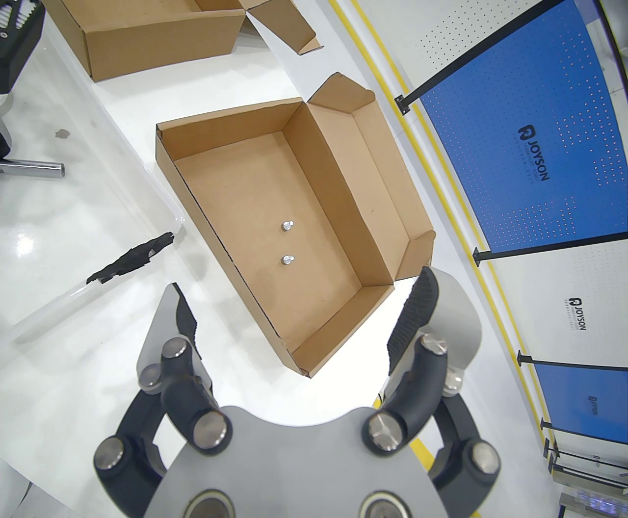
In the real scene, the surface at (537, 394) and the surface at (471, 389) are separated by 146 cm, point to point.
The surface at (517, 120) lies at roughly 134 cm from the camera.
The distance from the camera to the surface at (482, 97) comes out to 138 cm.
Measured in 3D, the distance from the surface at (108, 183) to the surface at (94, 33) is 15 cm.
